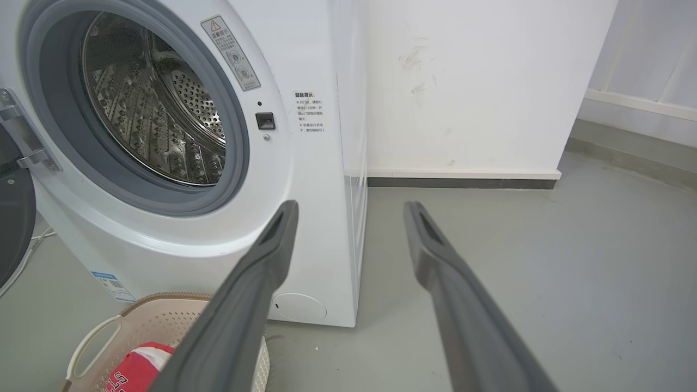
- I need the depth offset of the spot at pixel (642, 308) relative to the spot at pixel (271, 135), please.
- It's 218 mm deeper.
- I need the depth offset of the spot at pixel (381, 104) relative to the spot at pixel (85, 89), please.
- It's 461 mm deeper.
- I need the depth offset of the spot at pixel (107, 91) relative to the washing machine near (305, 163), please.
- It's 177 mm deeper.
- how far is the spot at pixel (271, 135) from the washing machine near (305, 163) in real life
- Approximately 59 mm.
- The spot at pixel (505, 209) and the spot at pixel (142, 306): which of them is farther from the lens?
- I'd go with the spot at pixel (505, 209).
